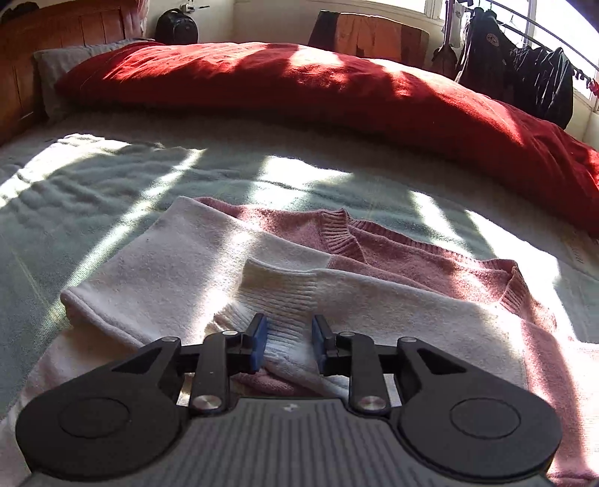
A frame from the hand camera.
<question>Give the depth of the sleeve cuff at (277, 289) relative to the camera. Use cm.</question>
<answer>17.9 cm</answer>
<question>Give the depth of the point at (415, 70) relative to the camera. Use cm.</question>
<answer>51.2 cm</answer>
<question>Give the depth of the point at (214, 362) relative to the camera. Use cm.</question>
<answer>7.6 cm</answer>
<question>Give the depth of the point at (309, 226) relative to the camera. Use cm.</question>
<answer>24.8 cm</answer>
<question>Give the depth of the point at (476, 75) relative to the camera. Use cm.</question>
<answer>81.0 cm</answer>
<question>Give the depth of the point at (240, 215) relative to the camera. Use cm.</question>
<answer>25.3 cm</answer>
